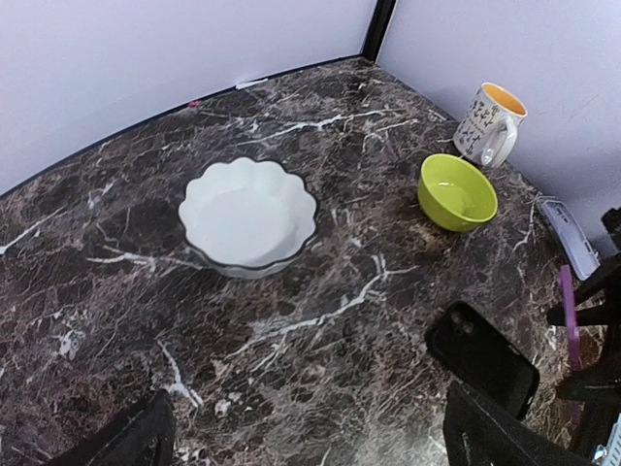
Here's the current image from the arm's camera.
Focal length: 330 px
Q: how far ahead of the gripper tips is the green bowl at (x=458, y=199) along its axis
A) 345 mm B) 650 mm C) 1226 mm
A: A
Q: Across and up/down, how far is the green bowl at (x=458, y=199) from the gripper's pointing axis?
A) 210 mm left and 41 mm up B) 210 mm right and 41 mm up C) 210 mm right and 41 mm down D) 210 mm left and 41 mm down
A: C
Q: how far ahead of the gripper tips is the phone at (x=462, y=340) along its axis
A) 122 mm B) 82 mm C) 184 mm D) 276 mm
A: C
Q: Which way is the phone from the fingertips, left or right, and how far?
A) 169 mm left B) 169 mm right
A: B
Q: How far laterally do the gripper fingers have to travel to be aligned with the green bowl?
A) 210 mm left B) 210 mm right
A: B
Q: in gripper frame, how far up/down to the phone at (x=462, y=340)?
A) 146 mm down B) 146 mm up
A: A
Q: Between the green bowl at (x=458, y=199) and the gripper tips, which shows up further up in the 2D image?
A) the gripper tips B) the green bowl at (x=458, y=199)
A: B
